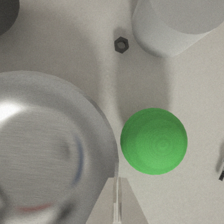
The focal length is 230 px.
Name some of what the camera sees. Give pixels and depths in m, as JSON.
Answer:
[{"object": "nut", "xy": [124, 41], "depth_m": 0.218}, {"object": "cylinder", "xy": [175, 23], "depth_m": 0.156}, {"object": "ball", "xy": [153, 141], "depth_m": 0.166}, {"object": "bowl", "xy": [37, 150], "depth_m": 0.211}]

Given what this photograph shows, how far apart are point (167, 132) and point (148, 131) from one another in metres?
0.015

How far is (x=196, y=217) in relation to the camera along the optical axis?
226mm

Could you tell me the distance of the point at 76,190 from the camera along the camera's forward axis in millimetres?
207

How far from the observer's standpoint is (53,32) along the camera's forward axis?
0.712ft

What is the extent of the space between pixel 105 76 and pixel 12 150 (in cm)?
10.8

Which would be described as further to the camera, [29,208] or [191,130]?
[191,130]

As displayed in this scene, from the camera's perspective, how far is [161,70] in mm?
224

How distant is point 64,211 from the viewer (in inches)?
7.94

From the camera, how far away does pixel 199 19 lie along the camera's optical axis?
158mm

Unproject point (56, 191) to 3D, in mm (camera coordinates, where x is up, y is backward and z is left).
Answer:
(-73, -212, 50)

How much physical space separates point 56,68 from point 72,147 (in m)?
0.075

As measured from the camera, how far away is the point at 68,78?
0.218 metres

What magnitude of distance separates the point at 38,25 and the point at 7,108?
81 millimetres

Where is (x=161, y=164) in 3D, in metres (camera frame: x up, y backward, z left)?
(-0.039, -0.170, -0.037)

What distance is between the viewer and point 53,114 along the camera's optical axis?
0.210 meters
